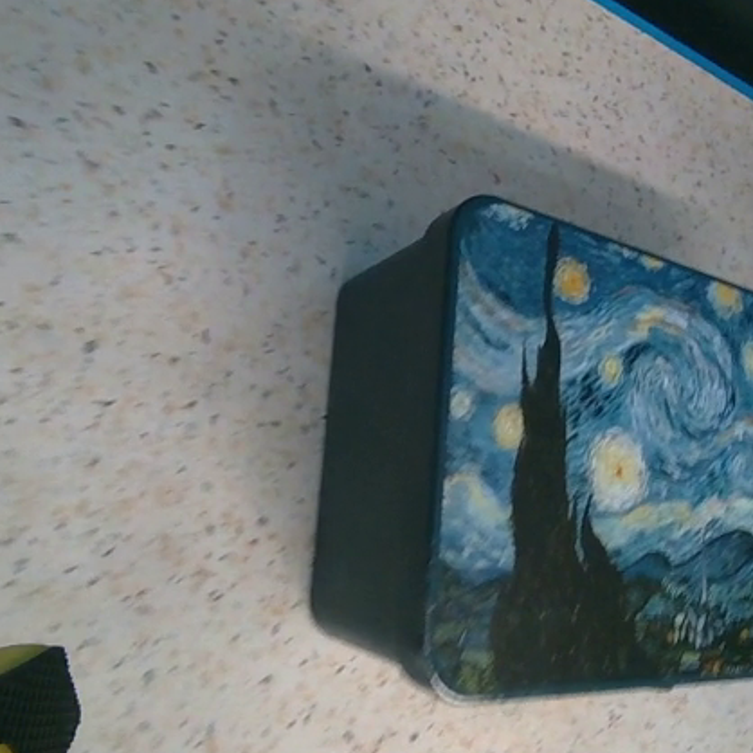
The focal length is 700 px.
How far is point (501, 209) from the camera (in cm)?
18.4
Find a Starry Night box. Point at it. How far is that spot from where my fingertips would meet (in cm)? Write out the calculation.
Where the fingertips would meet: pixel (412, 683), depth: about 9.3 cm
Starry Night box: pixel (577, 481), depth: about 19.0 cm
Ahead = object depth - fingertip depth = 19.0 - 9.3 = 9.7 cm
Right of the fingertips: about 4.6 cm
Down from the fingertips: about -1.9 cm
Straight-line distance = sqrt(ahead^2 + right^2 + down^2) = sqrt(9.7^2 + 4.6^2 + (-1.9)^2) = 10.9 cm
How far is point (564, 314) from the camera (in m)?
0.19
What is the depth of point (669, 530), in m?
0.21
